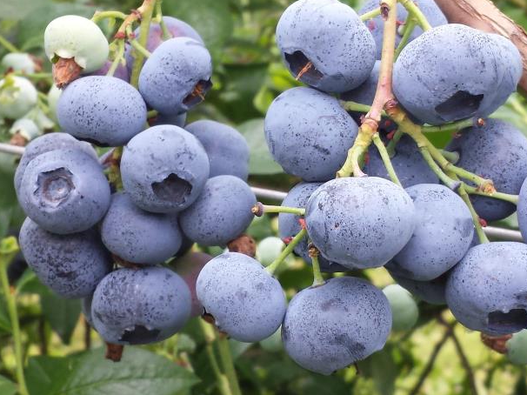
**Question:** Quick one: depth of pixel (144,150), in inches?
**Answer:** 8.0

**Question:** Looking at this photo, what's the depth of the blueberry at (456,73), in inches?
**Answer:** 7.4

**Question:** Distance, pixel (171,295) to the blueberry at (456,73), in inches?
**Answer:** 2.4

